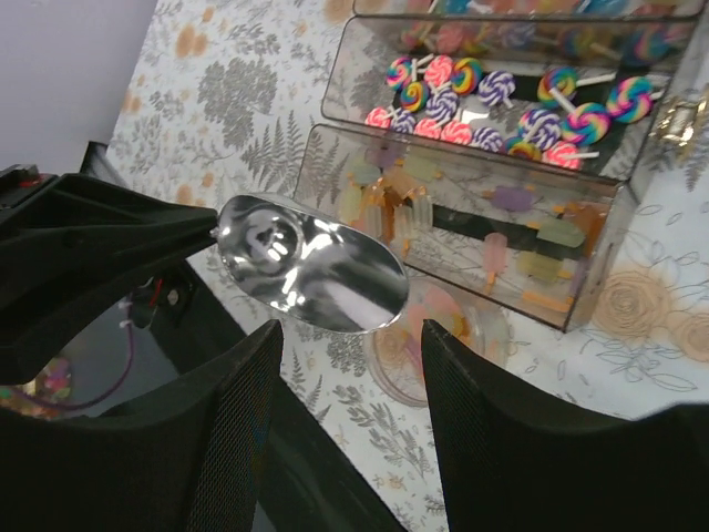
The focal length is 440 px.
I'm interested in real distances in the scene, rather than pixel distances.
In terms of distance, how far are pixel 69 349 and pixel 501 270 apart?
2.508 ft

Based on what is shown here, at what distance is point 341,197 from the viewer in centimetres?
40.0

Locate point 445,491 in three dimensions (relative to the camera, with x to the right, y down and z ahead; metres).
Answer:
(0.023, 0.055, 0.108)

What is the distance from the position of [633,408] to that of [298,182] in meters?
0.33

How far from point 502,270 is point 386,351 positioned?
11.7 cm

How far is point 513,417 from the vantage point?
0.220 ft

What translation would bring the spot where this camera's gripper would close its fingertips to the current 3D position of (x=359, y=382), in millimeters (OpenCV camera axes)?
(5, 78, 227)

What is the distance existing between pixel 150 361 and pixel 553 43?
57.7 centimetres

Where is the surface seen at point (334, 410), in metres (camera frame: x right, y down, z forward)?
(-0.019, 0.126, 0.391)

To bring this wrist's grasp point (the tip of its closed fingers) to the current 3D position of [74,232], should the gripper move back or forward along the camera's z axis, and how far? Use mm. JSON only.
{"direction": "forward", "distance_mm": 38}

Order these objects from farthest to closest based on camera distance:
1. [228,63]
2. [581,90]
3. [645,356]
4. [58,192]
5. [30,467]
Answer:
[228,63] → [581,90] → [645,356] → [58,192] → [30,467]

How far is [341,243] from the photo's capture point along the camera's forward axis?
0.669 ft

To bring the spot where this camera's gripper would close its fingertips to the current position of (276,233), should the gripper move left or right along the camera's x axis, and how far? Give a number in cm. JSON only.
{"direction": "left", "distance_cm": 3.9}

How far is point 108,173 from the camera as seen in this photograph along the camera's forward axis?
70.5 cm

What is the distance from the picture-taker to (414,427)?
34.2 cm

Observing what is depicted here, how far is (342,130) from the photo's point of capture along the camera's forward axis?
0.41 m

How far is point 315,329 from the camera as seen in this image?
410 mm

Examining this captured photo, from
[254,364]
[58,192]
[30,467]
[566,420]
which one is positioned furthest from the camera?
[58,192]

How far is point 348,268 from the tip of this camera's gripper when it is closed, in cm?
5.7

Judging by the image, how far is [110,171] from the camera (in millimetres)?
700

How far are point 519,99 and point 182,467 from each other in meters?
0.32

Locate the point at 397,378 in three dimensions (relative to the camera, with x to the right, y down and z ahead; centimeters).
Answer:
(3.4, 8.7, 35.4)

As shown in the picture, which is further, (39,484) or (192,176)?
(192,176)

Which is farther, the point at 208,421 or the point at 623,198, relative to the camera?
the point at 623,198

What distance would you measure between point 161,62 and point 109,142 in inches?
8.50

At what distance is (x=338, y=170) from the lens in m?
0.41

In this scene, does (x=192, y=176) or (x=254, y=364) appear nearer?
(x=254, y=364)
